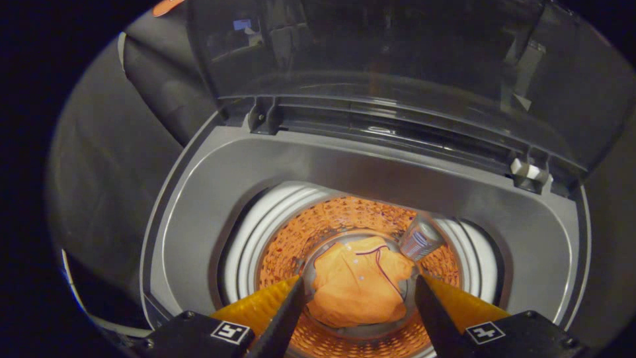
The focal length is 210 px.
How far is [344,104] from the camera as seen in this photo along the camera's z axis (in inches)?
6.01

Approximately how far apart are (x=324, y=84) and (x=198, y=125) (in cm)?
73.2

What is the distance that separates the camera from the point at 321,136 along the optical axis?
6.40 inches

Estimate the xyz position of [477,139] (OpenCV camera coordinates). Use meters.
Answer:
(0.114, -0.037, 0.122)

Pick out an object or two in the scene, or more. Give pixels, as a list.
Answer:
- washing machine [364,175]
- perforated drum [357,347]
- small grey ribbed fitting [420,239]
- clothes [357,284]

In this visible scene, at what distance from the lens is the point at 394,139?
15.0cm

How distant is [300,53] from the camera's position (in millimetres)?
134

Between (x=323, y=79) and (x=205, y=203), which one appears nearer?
(x=323, y=79)

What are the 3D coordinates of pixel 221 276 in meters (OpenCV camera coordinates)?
(-0.105, 0.107, 0.178)

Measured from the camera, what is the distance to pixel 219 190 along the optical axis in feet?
0.656

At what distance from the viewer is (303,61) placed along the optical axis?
0.460 ft

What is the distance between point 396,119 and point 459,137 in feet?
0.165

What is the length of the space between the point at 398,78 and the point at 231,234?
0.222 metres

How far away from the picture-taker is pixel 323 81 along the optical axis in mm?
148

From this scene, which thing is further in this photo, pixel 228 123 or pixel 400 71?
pixel 228 123

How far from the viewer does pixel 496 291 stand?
11.2 centimetres
